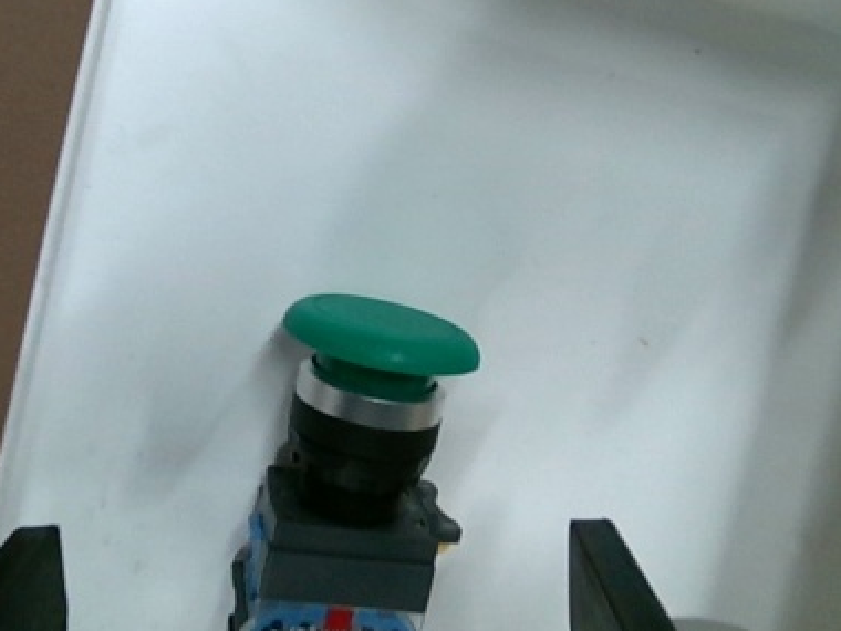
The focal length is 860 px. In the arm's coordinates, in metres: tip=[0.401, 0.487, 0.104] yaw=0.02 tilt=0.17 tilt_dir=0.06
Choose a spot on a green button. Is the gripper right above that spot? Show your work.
Green button: at (364, 470)
Where the gripper would land: (316, 536)
Error right in the image: about 0.009 m
Error up in the image: about 0.015 m
Image right, in the arm's axes = (cos(yaw), sin(yaw)) = (cos(0.02), sin(0.02)) = (1.000, 0.020)
Image up, in the arm's axes = (-sin(yaw), cos(yaw)) = (-0.020, 1.000)
Move = error right * image right + error up * image up = 0.009 * (1.000, 0.020) + 0.015 * (-0.020, 1.000) = (0.009, 0.015) m
Goal = tip + move = (0.401, 0.487) + (0.009, 0.015) = (0.410, 0.502) m
Distance to move = sqrt(0.009^2 + 0.015^2) = 0.017 m
Lined up (within 0.02 m)? 0.017 < 0.02, so yes
